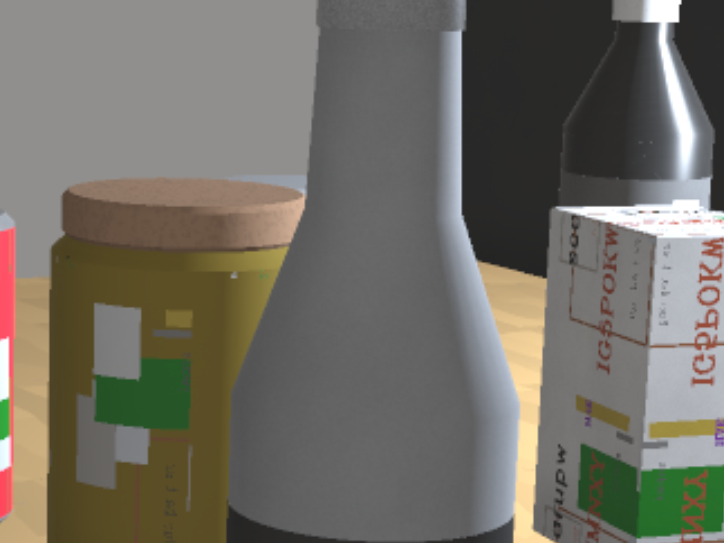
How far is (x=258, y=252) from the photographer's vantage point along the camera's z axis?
720 millimetres

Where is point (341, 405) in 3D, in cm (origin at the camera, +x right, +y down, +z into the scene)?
(-0.4, 2.6, 44.0)

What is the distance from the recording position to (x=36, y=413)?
3.481 ft

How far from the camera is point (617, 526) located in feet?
2.723

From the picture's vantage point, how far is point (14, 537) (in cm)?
84.8

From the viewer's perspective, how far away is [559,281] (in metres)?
0.867

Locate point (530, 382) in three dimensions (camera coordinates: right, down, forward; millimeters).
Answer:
(88, 58, 1183)

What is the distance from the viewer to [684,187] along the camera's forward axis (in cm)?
103.6

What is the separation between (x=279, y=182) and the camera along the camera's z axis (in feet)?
3.629

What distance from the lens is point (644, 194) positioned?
1031 mm

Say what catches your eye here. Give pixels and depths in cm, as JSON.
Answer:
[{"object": "box", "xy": [666, 391], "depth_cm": 81.3}, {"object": "bottle", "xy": [370, 488], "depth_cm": 44.1}]
